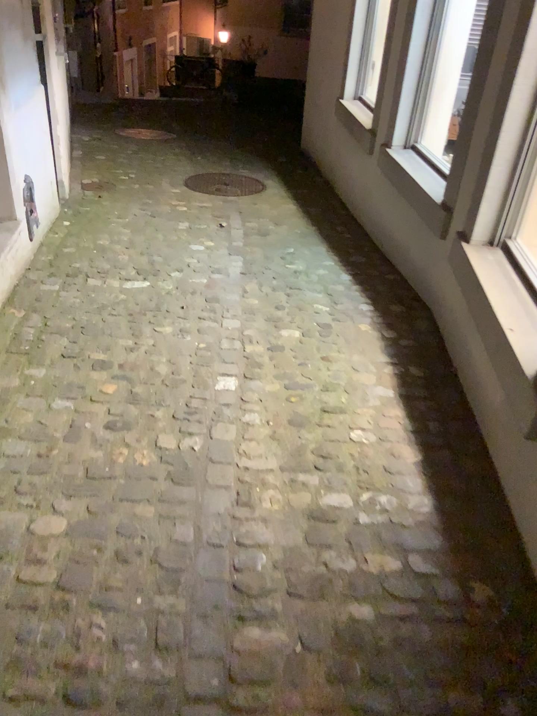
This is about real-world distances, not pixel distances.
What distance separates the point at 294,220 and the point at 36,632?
3.40 m

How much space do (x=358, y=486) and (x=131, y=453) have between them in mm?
721

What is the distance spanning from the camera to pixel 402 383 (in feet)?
7.66

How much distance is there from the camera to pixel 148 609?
4.57 ft

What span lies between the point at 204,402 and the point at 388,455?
689mm

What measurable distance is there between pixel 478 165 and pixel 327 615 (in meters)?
1.79

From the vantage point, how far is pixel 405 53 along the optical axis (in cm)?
339

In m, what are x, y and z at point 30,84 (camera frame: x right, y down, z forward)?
(-1.26, -1.41, 3.14)

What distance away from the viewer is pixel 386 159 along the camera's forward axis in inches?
144

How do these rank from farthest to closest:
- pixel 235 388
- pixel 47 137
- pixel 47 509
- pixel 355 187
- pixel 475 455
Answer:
1. pixel 355 187
2. pixel 47 137
3. pixel 235 388
4. pixel 475 455
5. pixel 47 509

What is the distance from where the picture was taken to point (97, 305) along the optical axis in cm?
283

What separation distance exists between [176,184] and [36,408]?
3253mm

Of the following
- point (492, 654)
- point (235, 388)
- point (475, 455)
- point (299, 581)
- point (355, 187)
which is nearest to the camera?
point (492, 654)

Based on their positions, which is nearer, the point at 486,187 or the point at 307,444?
the point at 307,444

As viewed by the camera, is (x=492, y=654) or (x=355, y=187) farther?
(x=355, y=187)

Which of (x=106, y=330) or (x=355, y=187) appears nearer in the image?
(x=106, y=330)

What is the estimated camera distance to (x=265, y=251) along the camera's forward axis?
363cm

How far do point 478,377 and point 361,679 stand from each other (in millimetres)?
1187

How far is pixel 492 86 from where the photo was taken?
217cm

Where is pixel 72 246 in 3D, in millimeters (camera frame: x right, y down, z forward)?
(-1144, -612, 3482)

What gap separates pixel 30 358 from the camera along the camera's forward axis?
7.76 feet

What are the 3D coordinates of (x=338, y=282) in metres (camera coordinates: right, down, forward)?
(0.39, -0.37, 3.27)

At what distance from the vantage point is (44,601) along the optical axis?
1.39 metres
